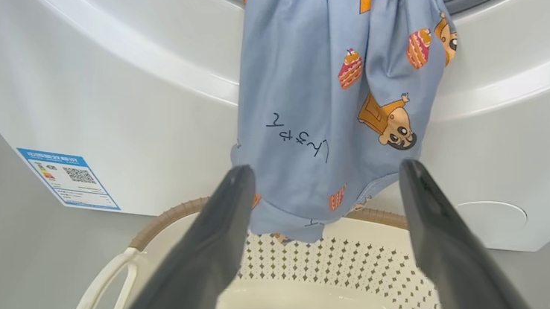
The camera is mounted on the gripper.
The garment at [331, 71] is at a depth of 21cm.
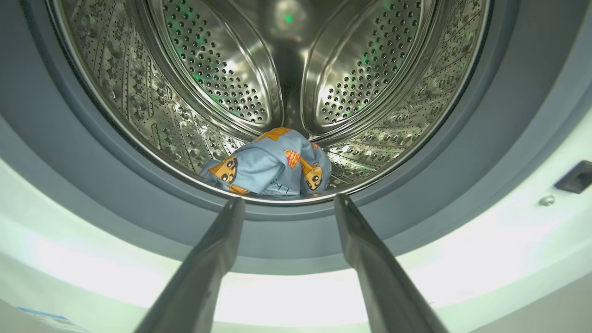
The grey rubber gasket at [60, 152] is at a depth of 14cm.
